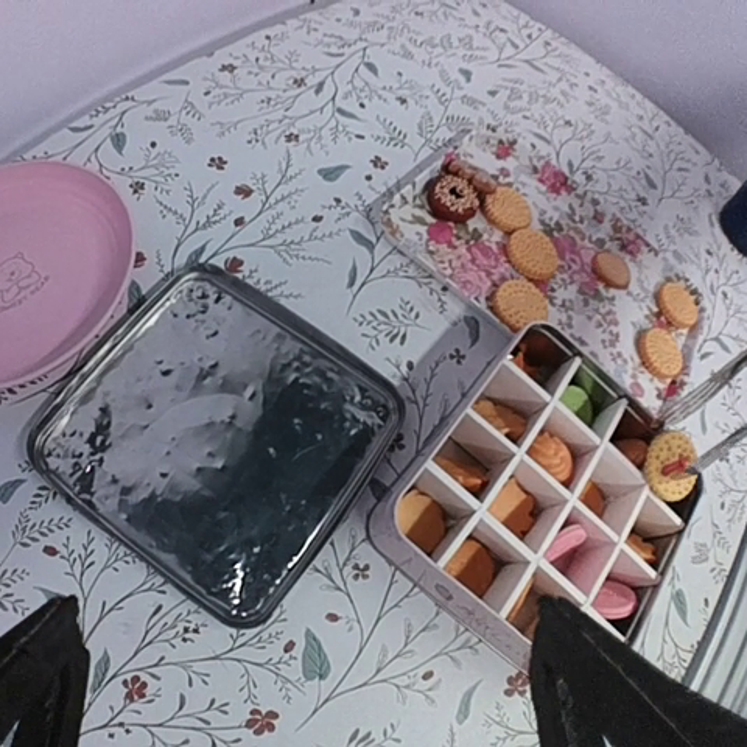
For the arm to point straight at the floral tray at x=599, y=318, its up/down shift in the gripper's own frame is 5.0 centimeters down.
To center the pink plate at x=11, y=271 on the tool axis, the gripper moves 22.1 centimeters to the left and 0.0 centimeters up.
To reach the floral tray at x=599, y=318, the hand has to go right.
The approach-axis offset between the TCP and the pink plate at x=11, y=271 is 28.4 centimeters.
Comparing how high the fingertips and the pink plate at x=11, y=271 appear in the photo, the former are lower.
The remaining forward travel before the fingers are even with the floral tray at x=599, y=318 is 32.2 centimeters.
